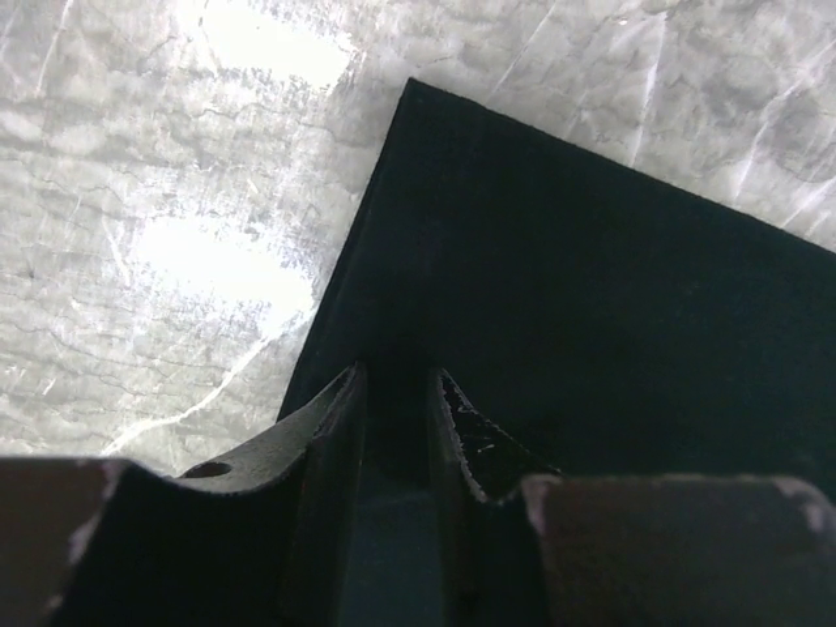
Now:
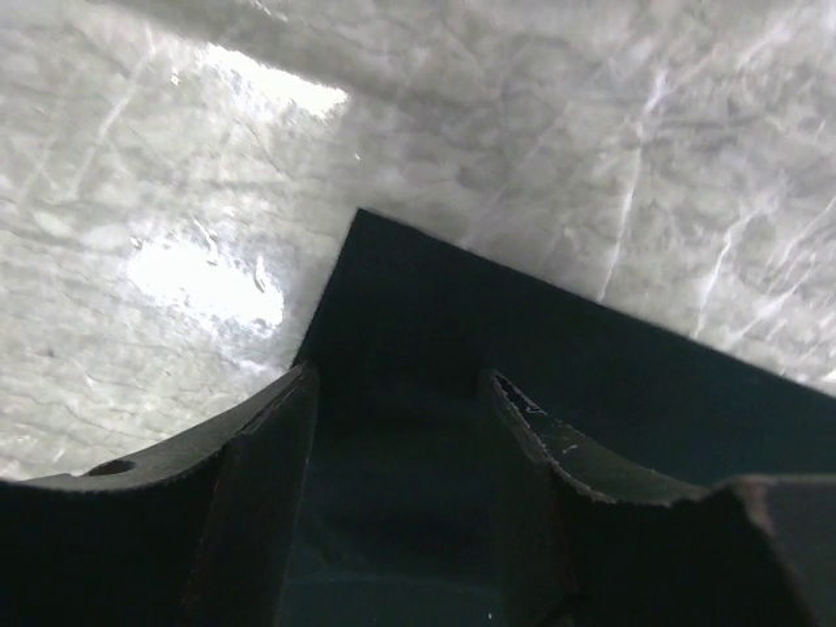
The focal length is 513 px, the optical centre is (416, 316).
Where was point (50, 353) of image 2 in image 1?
[30, 274]
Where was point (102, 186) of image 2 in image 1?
[71, 79]
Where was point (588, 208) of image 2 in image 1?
[607, 86]
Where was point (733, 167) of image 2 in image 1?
[771, 31]
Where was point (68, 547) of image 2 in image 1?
on the gripper
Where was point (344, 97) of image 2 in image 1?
out of view
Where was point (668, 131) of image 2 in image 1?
out of view
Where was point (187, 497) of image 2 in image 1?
on the gripper
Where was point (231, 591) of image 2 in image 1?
on the gripper
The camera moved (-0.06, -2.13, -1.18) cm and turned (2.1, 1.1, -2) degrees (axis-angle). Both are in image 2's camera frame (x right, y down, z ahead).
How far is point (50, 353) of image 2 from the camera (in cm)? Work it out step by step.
In image 1: (30, 274)
Lens distortion: small
Corrected for the turn = (30, 274) rotated by (-2.1, -1.1, 2) degrees = (17, 279)
Disparity in y = 279 − 353 = -74 px
Pixels from centre = 279 − 316 = -37 px
Depth = (focal length × move down − pixels from centre × move ahead) / disparity = (513 × (-2.13) − (-37) × (-1.18)) / (-74) = (-1092.69 − 43.66) / (-74) = -1136.35 / (-74) = 15.4 cm
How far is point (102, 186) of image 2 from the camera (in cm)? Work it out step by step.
In image 1: (71, 79)
Lens distortion: small
Corrected for the turn = (71, 79) rotated by (-2.1, -1.1, 2) degrees = (71, 87)
Disparity in y = 87 − 186 = -99 px
Pixels from centre = 87 − 316 = -229 px
Depth = (focal length × move down − pixels from centre × move ahead) / disparity = (513 × (-2.13) − (-229) × (-1.18)) / (-99) = (-1092.69 − 270.22) / (-99) = -1362.91 / (-99) = 13.8 cm
